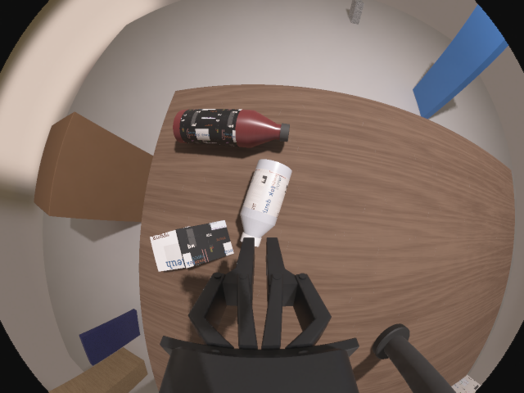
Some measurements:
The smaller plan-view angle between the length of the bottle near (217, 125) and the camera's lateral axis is 10 deg.
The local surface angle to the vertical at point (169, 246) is 90 deg.
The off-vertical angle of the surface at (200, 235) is 41 deg.
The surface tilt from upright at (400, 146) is 90 deg.
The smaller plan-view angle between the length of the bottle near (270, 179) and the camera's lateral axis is 71 deg.
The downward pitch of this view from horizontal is 80 deg.
